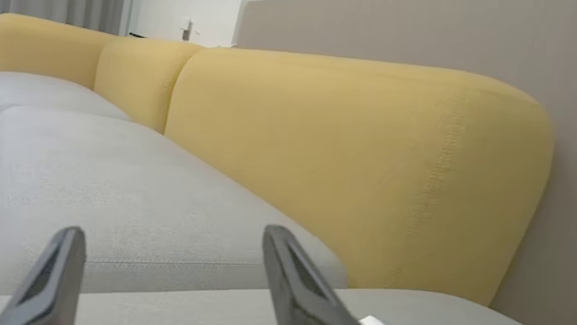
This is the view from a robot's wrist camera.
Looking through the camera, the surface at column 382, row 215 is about 32.1 inches away.
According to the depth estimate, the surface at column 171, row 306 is 15.4 inches from the camera.
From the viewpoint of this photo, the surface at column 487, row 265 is 35.3 inches away.
